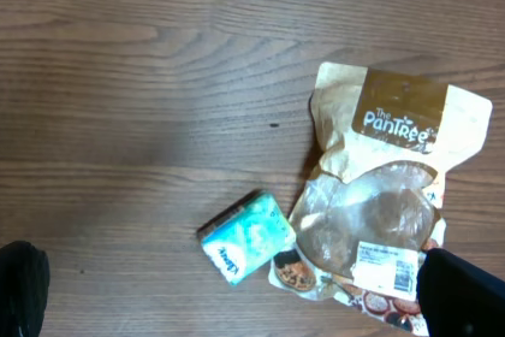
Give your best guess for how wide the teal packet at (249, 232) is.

73 millimeters

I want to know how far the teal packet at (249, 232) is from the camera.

342 millimeters

